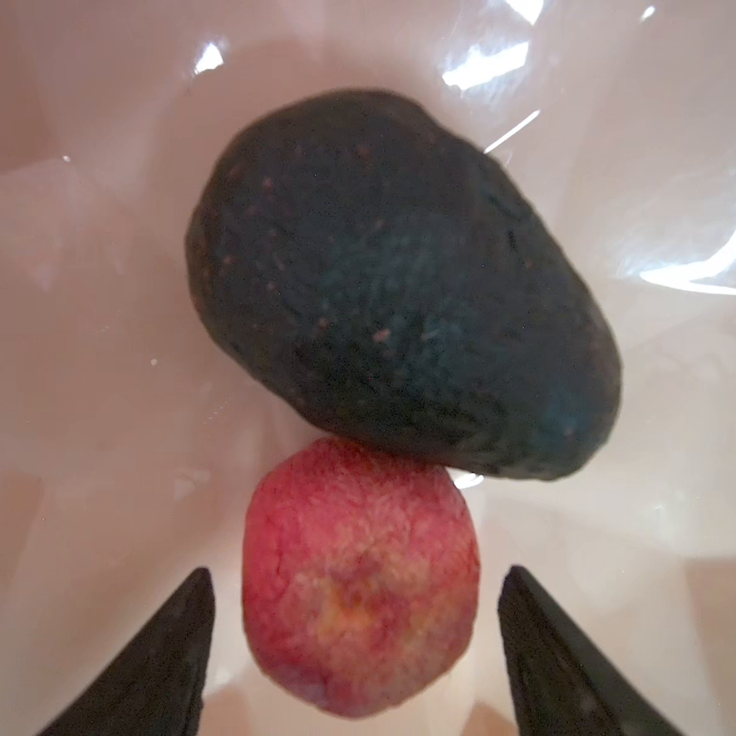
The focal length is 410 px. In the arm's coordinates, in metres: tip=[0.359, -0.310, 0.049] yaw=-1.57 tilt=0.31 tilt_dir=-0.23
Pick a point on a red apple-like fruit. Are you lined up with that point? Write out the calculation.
Red apple-like fruit: pixel (360, 540)
Spot straight below the gripper: (349, 599)
Offset right in the picture ~ 0.002 m
Offset up in the picture ~ 0.019 m
Picture right, in the arm's axes = (cos(yaw), sin(yaw)) = (cos(-1.57), sin(-1.57)) = (0.001, -1.000)
Picture up, in the arm's axes = (-sin(yaw), cos(yaw)) = (1.000, 0.001)
Move = offset right * picture right + offset up * picture up = 0.002 * (0.001, -1.000) + 0.019 * (1.000, 0.001) = (0.019, -0.002) m
New position = tip + move = (0.359, -0.310) + (0.019, -0.002) = (0.378, -0.312) m
Distance to move = sqrt(0.019**2 + (-0.002)**2) = 0.019 m
Lined up (within 0.02 m)? 0.019 < 0.02, so yes
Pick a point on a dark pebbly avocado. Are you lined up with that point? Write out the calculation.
Dark pebbly avocado: pixel (389, 289)
Spot straight below the gripper: (349, 599)
Offset right in the picture ~ 0.005 m
Offset up in the picture ~ 0.065 m
Picture right, in the arm's axes = (cos(yaw), sin(yaw)) = (cos(-1.57), sin(-1.57)) = (0.001, -1.000)
Picture up, in the arm's axes = (-sin(yaw), cos(yaw)) = (1.000, 0.001)
Move = offset right * picture right + offset up * picture up = 0.005 * (0.001, -1.000) + 0.065 * (1.000, 0.001) = (0.065, -0.005) m
New position = tip + move = (0.359, -0.310) + (0.065, -0.005) = (0.424, -0.315) m
Distance to move = sqrt(0.065**2 + (-0.005)**2) = 0.065 m
Lined up (within 0.02 m)? 0.065 >= 0.02, so no
